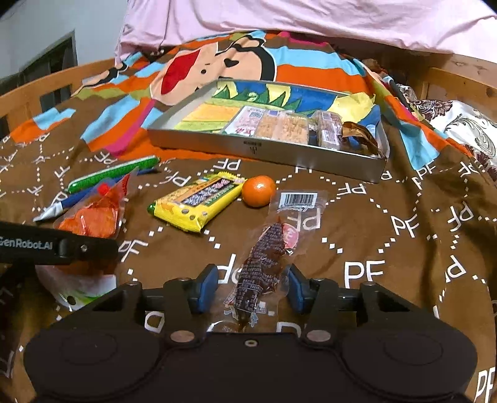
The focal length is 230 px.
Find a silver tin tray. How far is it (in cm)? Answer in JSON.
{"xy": [248, 152], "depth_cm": 29.2}
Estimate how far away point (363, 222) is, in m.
0.187
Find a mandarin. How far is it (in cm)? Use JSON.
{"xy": [258, 191], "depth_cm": 21.2}
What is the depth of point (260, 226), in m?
0.196
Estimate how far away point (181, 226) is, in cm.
18.2
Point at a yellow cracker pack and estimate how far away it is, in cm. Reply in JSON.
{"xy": [198, 198], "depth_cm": 20.3}
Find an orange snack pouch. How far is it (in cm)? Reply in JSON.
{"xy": [93, 213], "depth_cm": 15.8}
